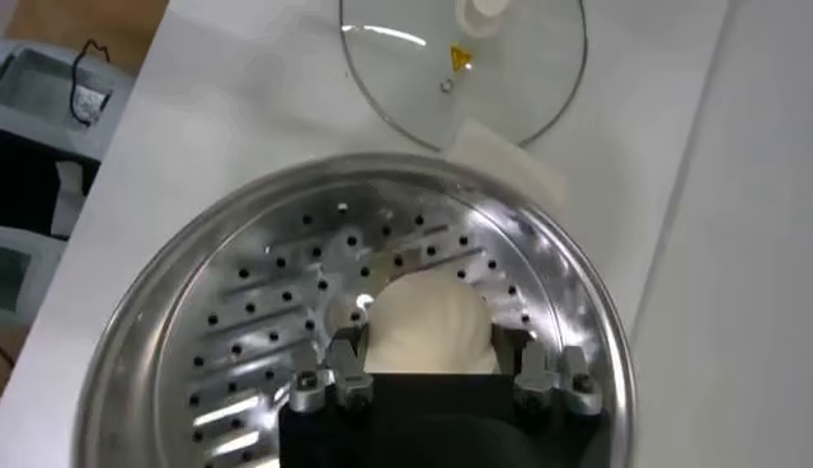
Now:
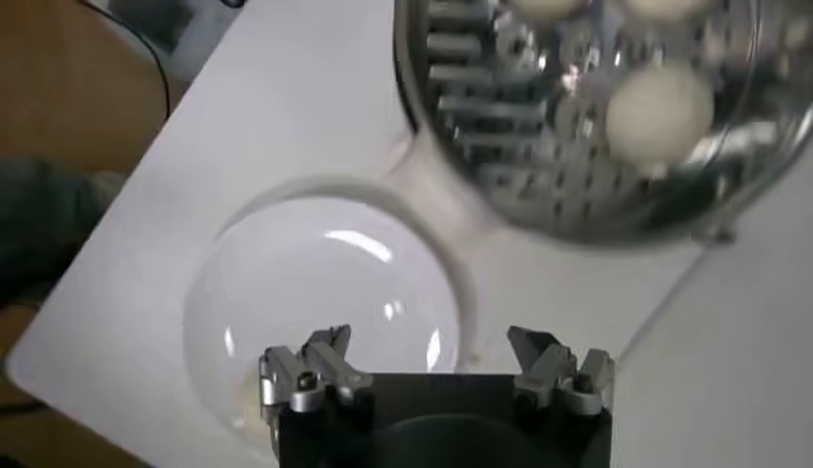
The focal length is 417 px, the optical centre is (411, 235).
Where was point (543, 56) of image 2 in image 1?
hidden
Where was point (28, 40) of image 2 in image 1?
out of view
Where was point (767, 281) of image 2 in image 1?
[672, 433]
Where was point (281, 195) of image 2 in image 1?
out of view
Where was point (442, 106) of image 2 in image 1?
out of view
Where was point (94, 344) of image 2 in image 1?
out of view
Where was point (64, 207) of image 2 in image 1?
out of view
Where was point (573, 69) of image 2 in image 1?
hidden
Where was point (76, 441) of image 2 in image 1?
out of view
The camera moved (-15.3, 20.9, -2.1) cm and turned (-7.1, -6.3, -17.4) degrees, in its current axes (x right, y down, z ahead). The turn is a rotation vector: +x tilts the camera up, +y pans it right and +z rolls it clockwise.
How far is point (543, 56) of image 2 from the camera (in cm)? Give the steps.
Match in image 1: hidden, so can't triangulate
Depth by eye ≈ 32.4 cm
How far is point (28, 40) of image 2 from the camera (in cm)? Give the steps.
Match in image 1: out of view, so can't triangulate
Depth by eye ≈ 110.0 cm
